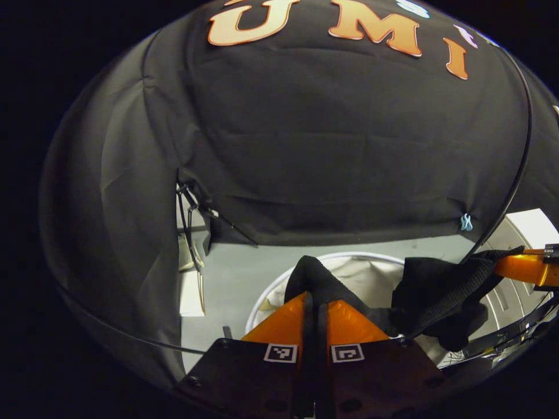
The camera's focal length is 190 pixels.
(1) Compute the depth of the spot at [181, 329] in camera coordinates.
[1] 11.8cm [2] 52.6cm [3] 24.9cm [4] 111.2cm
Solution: [2]
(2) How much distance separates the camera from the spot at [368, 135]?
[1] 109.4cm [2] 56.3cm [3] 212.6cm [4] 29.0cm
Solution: [2]
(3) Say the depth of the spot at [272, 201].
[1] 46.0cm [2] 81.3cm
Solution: [2]
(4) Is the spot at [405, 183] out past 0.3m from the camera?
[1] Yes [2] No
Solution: [1]
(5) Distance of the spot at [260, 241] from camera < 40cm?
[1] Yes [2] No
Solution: [2]
